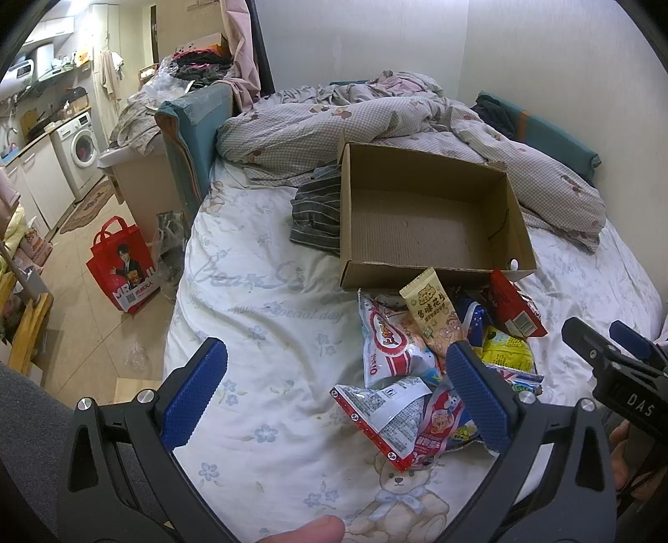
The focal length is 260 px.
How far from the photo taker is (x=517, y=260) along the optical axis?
1.092 feet

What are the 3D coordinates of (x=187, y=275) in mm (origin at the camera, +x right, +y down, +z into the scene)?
(-233, 12, 357)

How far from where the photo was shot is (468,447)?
0.201 meters

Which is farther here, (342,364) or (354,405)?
(342,364)

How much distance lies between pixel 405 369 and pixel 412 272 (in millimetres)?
111

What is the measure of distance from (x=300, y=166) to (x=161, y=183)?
0.510m

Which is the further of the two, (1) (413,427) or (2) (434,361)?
(2) (434,361)

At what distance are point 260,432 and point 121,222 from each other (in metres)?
0.886

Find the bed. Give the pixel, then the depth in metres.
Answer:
(267, 317), 0.304 metres

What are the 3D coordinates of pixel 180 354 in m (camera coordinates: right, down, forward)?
(-0.194, 0.108, 0.268)

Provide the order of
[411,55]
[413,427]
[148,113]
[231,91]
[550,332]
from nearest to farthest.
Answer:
1. [413,427]
2. [550,332]
3. [148,113]
4. [231,91]
5. [411,55]

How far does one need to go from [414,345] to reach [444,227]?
0.823 ft

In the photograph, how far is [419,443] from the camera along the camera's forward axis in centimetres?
18.6

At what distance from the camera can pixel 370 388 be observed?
218mm

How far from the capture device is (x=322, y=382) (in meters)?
0.260

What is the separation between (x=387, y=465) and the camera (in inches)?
7.64

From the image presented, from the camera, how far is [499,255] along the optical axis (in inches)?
14.88

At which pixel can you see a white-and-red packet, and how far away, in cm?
(388, 342), 24.3 cm

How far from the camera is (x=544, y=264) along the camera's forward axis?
390 millimetres
